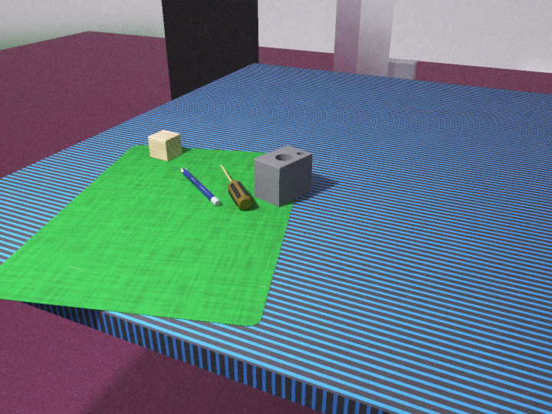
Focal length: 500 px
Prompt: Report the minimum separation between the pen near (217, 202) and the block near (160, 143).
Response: 4.2 centimeters

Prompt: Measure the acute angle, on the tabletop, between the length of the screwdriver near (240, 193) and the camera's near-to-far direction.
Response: 19°

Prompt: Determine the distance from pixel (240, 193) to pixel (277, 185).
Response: 4.8 centimeters

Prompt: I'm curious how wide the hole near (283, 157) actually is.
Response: 2.2 centimeters

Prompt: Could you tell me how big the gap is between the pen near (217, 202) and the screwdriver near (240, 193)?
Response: 1.5 centimeters

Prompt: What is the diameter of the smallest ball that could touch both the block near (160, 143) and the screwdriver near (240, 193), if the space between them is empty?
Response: 9.2 centimeters

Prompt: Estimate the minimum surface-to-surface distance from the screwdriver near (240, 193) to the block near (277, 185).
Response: 1.1 centimeters

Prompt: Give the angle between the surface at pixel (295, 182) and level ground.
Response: 90°

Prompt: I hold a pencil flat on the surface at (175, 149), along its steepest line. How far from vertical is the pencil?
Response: 0°

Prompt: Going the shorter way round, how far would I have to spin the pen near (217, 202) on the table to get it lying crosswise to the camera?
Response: 59°

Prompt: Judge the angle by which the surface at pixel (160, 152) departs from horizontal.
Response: 90°

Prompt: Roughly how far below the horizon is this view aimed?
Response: 28°

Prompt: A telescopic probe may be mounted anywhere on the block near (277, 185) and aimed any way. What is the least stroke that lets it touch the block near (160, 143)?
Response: 17.8 centimeters

